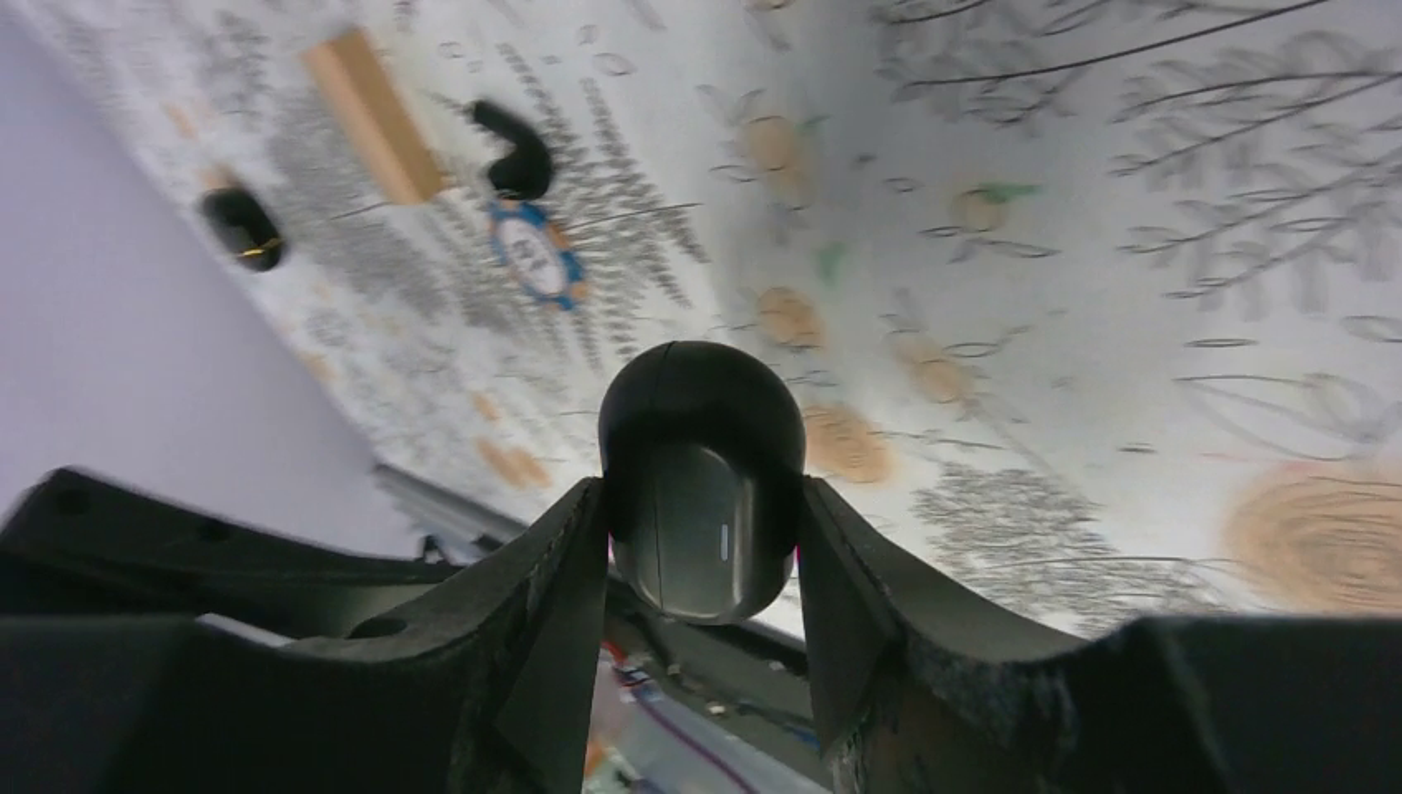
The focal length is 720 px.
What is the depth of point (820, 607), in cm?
8.1
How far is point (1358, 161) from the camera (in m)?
0.09
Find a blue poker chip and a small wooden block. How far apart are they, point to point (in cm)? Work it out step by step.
Blue poker chip: at (538, 257), depth ≈ 22.1 cm
Small wooden block: at (343, 65), depth ≈ 20.2 cm
Difference in the image plane ≈ 7.3 cm
Depth difference = 22.1 - 20.2 = 1.9 cm
Distance = √(difference in the image plane² + depth difference²) = √(7.3² + 1.9²) = 7.5 cm
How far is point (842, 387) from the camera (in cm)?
17.5
